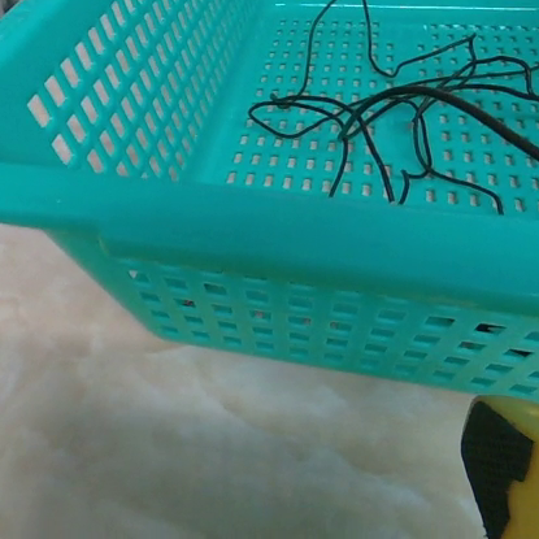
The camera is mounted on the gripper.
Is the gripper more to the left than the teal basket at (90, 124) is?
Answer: no
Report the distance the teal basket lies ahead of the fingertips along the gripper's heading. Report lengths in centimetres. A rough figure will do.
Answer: 10 centimeters
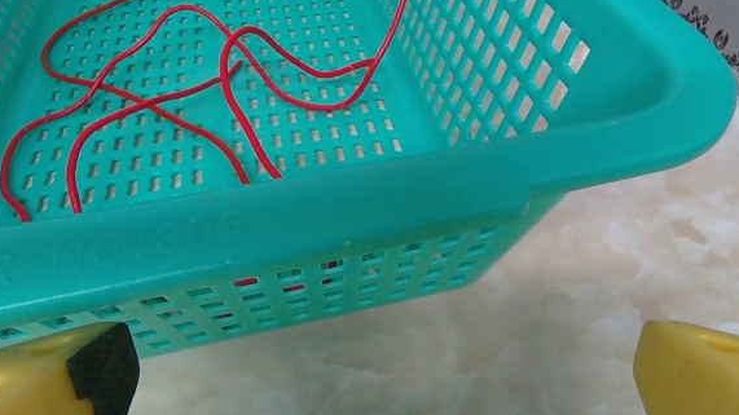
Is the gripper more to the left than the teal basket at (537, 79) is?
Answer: yes
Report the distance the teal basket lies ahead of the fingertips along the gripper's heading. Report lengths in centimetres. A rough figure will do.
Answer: 10 centimeters
